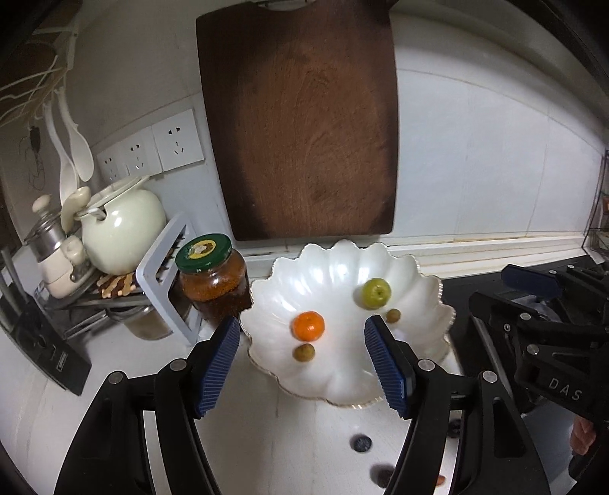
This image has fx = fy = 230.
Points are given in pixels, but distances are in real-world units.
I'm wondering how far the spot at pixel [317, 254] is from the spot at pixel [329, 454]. I get 30.9 cm.
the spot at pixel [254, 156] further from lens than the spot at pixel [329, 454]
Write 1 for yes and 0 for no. 1
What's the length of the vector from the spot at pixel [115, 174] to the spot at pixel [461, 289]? roughly 69.7 cm
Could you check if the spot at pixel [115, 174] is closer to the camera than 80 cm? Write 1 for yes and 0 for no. 1
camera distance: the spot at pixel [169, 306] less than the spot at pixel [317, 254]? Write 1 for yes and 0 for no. 1
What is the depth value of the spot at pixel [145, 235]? The camera is 28.8 cm from the spot at pixel [145, 235].
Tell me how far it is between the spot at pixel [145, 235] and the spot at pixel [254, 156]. Close to 19.7 cm.
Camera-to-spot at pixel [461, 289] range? It's 35.7 cm away.
